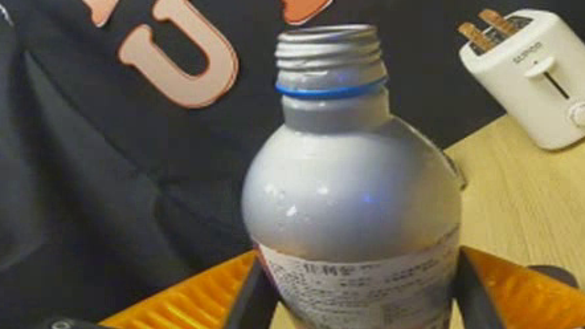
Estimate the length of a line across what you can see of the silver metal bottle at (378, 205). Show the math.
True span ≈ 6.0 cm
Opposite edges: (241, 194), (461, 213)
Apparent span = √((461 − 241)² + (213 − 194)²) = 221 px
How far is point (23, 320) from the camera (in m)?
0.62
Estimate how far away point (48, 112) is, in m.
0.93
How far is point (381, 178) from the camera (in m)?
0.10
